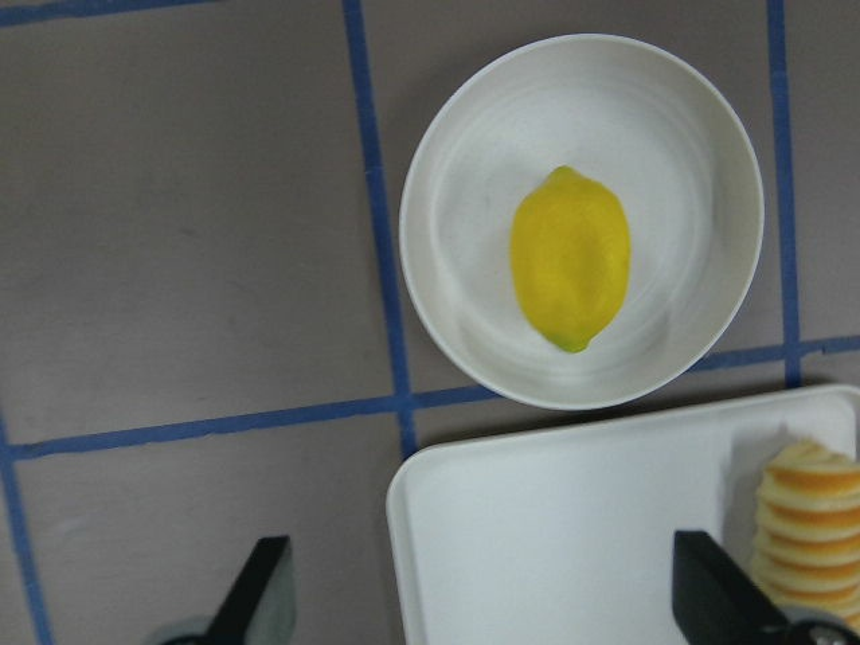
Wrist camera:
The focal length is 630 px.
In normalised coordinates running from -1 at the left edge to +1 at the right edge, is the bowl seen at <613, 108>'s horizontal coordinate positive or negative?
=> positive
If a wipe transition reveals the image starting from the left edge, is the gripper revealed before or after the lemon?
=> before
After flipping this image so top swaps with bottom, is the lemon on the left or right?
=> right
Is a small leftward camera yaw a good way to centre the bowl seen at <613, 108>?
=> no
